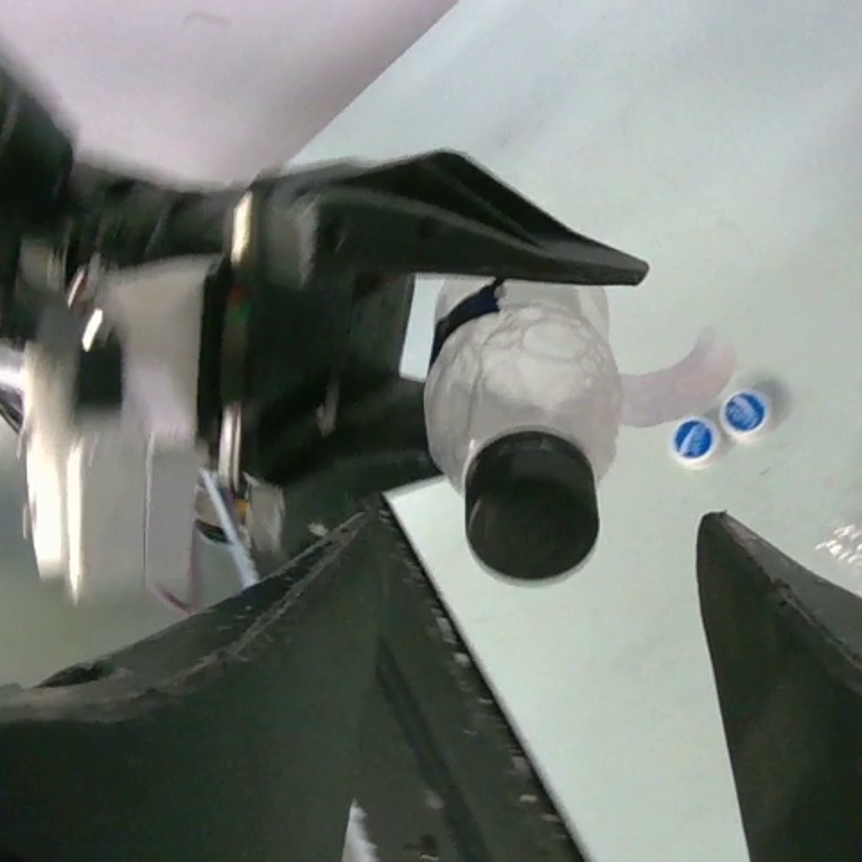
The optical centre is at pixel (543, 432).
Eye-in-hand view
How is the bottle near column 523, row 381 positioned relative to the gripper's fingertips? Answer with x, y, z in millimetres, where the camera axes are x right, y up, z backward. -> [-4, 31, -48]
